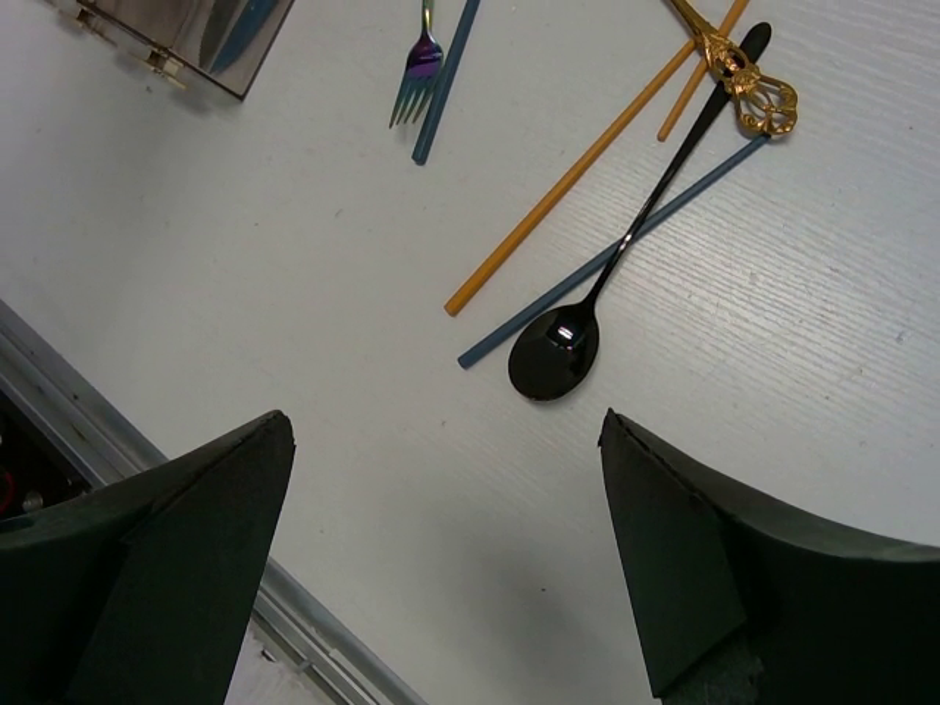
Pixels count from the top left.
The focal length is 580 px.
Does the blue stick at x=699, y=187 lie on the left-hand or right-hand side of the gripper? Right.
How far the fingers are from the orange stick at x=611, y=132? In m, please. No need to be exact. Approx. 0.21 m.
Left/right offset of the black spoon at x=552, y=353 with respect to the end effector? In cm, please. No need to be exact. Right 5 cm.
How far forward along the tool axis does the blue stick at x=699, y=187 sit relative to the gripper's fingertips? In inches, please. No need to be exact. Approx. 6 in.
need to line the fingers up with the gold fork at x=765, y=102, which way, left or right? Right.
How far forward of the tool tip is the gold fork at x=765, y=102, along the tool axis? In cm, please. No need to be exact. Approx. 18 cm.
